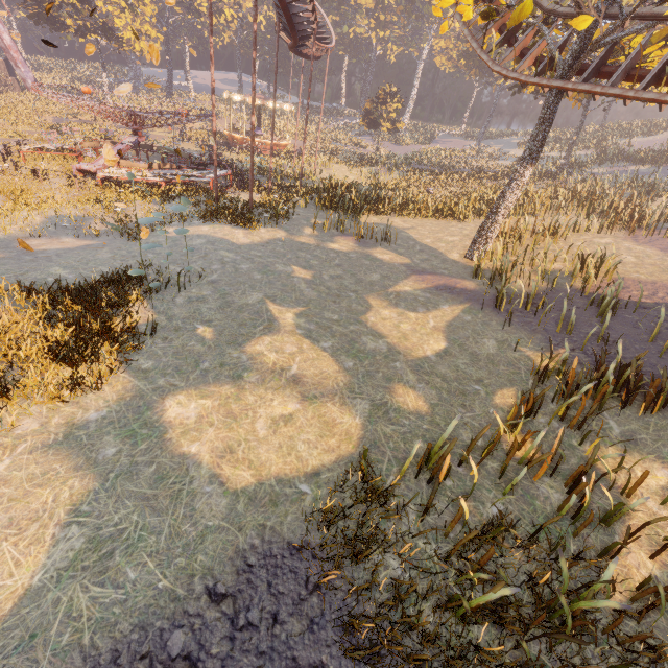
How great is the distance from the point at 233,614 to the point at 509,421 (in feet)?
19.1

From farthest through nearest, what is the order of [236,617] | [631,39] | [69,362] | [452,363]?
[631,39]
[452,363]
[69,362]
[236,617]

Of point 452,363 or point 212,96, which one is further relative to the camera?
point 212,96

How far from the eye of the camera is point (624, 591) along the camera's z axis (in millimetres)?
4809

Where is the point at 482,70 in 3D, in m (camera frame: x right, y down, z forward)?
(21.00, -37.21, 47.16)

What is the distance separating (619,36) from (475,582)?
49.1 feet

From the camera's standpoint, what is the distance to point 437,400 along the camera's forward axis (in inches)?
300

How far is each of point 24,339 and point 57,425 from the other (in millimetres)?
2577

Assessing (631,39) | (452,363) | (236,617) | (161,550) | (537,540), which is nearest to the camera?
(236,617)

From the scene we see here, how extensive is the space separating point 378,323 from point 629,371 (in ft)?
19.6

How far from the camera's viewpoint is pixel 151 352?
7387 millimetres

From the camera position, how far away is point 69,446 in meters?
5.33

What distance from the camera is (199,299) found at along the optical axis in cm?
948

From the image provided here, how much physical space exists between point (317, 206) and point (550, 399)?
16.7 m

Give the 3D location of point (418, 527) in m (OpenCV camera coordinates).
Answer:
(1.30, 2.99, 5.16)

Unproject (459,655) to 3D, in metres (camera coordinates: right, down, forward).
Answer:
(1.45, 3.70, 3.84)

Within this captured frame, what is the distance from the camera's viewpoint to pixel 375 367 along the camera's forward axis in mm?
8211

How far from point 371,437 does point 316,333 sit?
137 inches

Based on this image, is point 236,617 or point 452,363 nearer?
point 236,617

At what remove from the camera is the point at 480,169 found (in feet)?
113

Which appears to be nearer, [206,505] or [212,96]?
[206,505]

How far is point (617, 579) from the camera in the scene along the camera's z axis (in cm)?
492

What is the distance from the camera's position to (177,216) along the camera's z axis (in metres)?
14.3
